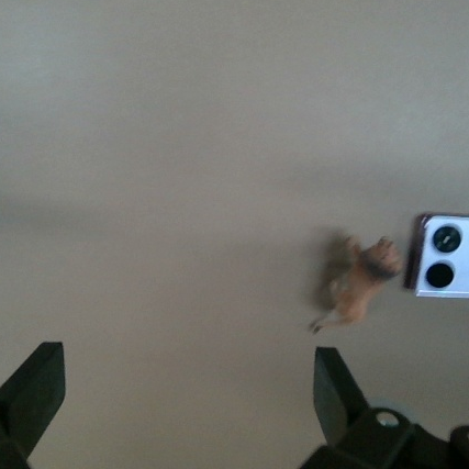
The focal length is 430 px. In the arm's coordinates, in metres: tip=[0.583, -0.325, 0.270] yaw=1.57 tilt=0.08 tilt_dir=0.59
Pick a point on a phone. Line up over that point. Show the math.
Phone: pixel (450, 244)
Where the gripper would land: (194, 228)
Gap right in the image ≈ 0.261 m
Gap up in the image ≈ -0.019 m
Image right, in the arm's axes = (cos(yaw), sin(yaw)) = (cos(1.57), sin(1.57)) = (0.001, 1.000)
Image up, in the arm's axes = (-sin(yaw), cos(yaw)) = (-1.000, 0.001)
Move = gap right * image right + gap up * image up = 0.261 * (0.001, 1.000) + (-0.019) * (-1.000, 0.001) = (0.019, 0.261) m
Goal = tip + move = (0.583, -0.325) + (0.019, 0.261) = (0.602, -0.064) m
Length of the move = sqrt(0.019^2 + 0.261^2) = 0.262 m
Lined up before the move (within 0.02 m)? 0.262 >= 0.02, so no
